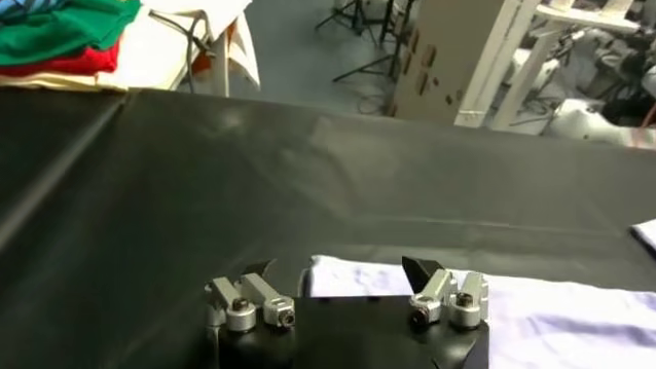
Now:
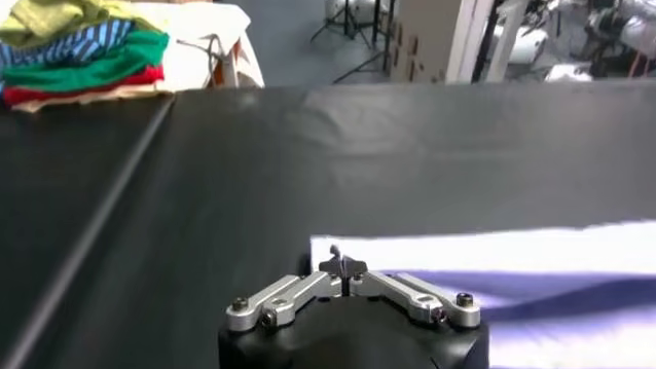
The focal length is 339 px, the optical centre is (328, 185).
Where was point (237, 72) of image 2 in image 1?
[227, 59]
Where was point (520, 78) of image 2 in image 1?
[527, 105]
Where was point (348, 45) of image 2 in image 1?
[354, 41]
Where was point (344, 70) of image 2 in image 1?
[347, 68]
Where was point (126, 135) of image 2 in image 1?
[28, 156]
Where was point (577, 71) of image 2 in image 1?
[590, 109]
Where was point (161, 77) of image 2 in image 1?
[110, 66]
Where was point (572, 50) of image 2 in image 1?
[578, 83]
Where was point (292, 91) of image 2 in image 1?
[296, 114]
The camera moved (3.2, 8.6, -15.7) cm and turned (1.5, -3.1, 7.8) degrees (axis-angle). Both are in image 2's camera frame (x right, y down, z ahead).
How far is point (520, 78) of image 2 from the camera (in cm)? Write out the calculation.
In image 1: (527, 105)
Lens distortion: small
With the camera's turn undone = (527, 105) rotated by (-1.5, 3.1, -7.8) degrees = (538, 84)
Disparity in x = 538 − 520 = 18 px
Pixels from centre = 538 − 328 = 210 px
Depth = (focal length × move right − pixels from centre × move ahead) / disparity = (339 × 3.2 − 210 × (-15.7)) / 18 = (1084.8 − (-3297)) / 18 = 4381.8 / 18 = 243.4 cm
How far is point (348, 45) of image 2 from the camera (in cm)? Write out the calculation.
In image 1: (354, 41)
Lens distortion: small
With the camera's turn undone = (354, 41) rotated by (-1.5, 3.1, -7.8) degrees = (353, 47)
Disparity in x = 353 − 348 = 5 px, too small to triangulate
Depth by eye ≈ 303.0 cm
